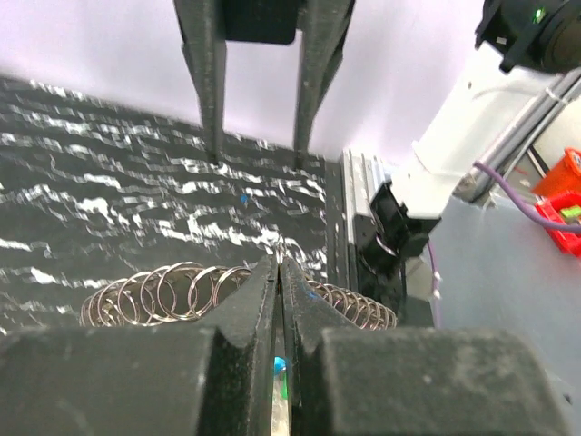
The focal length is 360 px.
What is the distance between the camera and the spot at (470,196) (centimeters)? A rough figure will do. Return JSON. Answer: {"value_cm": 77}
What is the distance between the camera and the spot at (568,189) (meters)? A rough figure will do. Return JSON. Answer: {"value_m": 2.21}
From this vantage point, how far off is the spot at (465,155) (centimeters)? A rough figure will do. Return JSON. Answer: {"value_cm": 38}
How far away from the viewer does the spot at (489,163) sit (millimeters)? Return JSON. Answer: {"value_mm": 729}
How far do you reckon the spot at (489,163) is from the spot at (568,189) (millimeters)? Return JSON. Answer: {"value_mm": 2016}
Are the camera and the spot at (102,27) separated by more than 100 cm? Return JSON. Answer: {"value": false}
